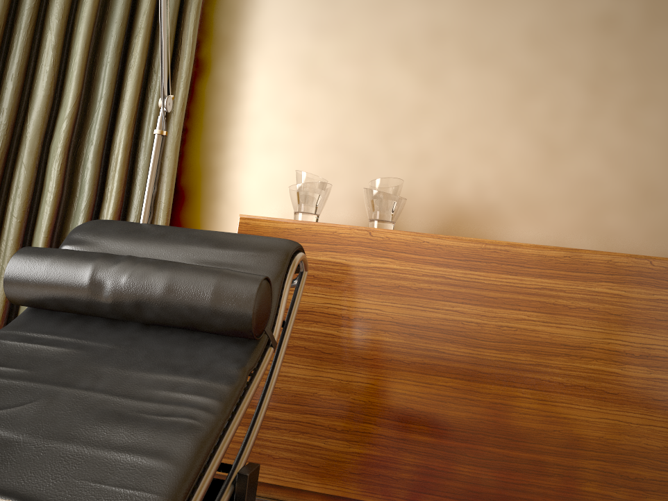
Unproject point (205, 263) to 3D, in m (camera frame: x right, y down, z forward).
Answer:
(-0.29, 0.03, 1.40)

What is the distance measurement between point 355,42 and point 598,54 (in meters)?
0.96

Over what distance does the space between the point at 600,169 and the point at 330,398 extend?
1.31m

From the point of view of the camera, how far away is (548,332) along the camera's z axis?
185 centimetres

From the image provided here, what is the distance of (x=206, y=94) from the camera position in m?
2.57

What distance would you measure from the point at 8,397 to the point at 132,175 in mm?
1277

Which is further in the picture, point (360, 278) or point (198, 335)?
point (360, 278)

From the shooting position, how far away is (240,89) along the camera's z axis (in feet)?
8.35

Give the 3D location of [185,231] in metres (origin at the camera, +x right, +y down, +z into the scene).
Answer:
(-0.37, -0.05, 1.51)

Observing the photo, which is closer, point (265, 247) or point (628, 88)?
point (265, 247)

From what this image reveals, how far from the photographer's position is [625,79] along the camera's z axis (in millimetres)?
2290

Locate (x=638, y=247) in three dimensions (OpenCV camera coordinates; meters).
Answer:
(1.11, -0.01, 2.24)

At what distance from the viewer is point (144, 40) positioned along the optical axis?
2.25 meters

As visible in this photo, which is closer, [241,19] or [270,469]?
[270,469]

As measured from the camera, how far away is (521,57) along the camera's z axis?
7.75 ft

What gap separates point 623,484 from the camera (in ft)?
5.85

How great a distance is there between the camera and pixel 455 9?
242 cm

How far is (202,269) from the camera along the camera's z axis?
50.1 inches

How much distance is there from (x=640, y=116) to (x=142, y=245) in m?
1.87

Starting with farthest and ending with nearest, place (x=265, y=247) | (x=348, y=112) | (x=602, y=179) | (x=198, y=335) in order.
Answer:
(x=348, y=112), (x=602, y=179), (x=265, y=247), (x=198, y=335)

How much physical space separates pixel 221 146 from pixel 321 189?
641 millimetres

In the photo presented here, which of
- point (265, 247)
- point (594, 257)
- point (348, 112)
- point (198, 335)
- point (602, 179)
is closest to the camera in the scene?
point (198, 335)

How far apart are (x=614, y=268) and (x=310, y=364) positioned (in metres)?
0.96
